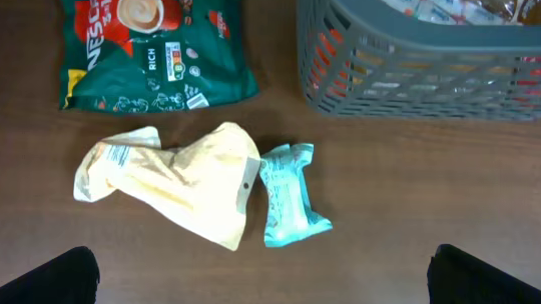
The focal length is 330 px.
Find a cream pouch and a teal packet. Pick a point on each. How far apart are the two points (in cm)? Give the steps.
Cream pouch: at (191, 180), depth ≈ 38.2 cm
Teal packet: at (295, 223), depth ≈ 37.6 cm
Difference in the image plane ≈ 13.0 cm
Depth difference = 38.2 - 37.6 = 0.6 cm
Distance = √(difference in the image plane² + depth difference²) = √(13.0² + 0.6²) = 13.0 cm
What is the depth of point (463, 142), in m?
0.46
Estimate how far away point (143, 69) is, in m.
0.36
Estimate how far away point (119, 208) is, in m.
0.40
